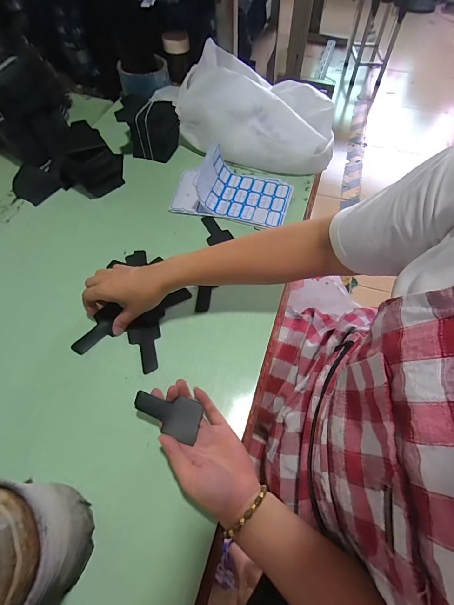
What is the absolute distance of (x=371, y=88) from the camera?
2.11 metres

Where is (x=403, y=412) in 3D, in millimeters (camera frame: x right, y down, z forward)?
(126, 77, 232)

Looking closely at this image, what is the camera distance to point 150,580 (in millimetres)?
371

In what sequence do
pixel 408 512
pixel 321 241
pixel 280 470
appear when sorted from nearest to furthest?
1. pixel 408 512
2. pixel 321 241
3. pixel 280 470

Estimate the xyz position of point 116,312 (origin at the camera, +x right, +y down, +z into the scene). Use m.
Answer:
(-0.158, 0.011, 0.489)

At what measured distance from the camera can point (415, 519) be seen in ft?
0.73

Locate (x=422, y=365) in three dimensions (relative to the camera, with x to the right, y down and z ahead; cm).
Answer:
(13.4, 4.2, 21.8)

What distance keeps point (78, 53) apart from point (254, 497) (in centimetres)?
96.2

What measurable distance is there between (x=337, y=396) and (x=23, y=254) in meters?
0.54

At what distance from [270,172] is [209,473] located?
54.3 cm

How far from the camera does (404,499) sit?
0.23 meters

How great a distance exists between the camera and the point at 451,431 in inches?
7.97

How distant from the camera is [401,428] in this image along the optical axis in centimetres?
23.5

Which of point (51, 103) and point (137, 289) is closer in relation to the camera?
point (137, 289)

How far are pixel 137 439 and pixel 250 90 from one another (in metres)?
0.59

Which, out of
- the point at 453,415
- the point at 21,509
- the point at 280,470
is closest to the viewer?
the point at 453,415

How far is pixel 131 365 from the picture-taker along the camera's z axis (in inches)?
18.61

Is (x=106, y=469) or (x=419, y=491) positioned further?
(x=106, y=469)

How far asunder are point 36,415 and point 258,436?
13.91 inches

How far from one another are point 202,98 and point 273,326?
1.467 feet

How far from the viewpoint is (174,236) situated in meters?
0.58

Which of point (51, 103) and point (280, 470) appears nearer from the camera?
point (280, 470)

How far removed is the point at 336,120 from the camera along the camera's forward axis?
6.818ft
